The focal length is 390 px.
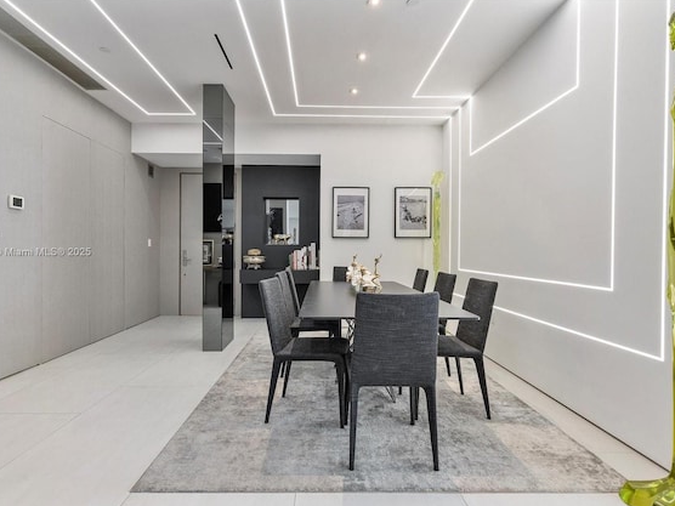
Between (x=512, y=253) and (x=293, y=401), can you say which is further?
(x=512, y=253)

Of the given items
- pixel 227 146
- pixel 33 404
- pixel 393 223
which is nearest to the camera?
pixel 33 404

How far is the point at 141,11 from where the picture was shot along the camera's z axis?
3.14 m

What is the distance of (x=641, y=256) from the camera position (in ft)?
7.71

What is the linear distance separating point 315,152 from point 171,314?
4.03 metres

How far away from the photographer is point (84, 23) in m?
3.30

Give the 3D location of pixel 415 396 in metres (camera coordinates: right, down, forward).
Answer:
(0.52, 0.95, 2.63)

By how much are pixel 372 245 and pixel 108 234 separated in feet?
12.6

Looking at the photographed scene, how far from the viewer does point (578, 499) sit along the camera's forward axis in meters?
1.92

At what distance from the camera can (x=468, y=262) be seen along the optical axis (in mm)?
5029

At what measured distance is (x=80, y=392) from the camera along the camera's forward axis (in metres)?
3.21

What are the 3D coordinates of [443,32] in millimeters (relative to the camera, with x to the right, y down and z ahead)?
(934, -1951, 3506)

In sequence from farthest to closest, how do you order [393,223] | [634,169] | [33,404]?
[393,223]
[33,404]
[634,169]

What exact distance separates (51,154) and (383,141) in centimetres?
438

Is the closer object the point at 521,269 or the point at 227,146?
the point at 521,269

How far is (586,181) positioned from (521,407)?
1.71 metres

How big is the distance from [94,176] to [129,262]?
1.52m

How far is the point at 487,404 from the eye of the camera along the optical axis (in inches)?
109

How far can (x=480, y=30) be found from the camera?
137 inches

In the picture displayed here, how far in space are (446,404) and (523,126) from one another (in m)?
2.57

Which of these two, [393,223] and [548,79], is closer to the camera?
[548,79]

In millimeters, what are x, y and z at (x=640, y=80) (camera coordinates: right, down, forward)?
(1775, -1012, 2372)

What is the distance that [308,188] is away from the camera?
682cm
